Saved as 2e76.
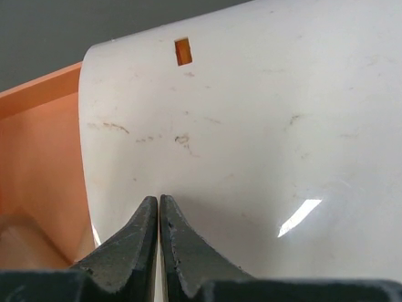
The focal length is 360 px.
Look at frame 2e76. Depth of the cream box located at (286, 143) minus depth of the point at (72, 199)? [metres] Close to -0.079 m.
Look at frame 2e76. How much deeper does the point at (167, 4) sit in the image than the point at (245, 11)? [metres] By about 0.281 m.
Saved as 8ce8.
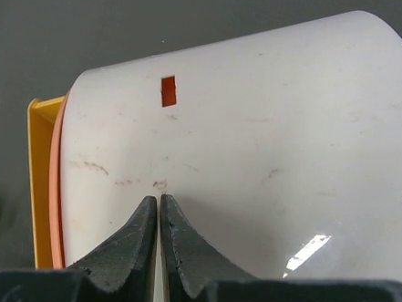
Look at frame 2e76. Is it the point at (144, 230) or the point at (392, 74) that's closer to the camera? The point at (144, 230) is closer.
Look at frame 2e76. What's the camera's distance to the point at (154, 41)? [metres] Around 0.185 m.
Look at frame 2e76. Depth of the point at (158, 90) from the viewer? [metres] 0.165 m.
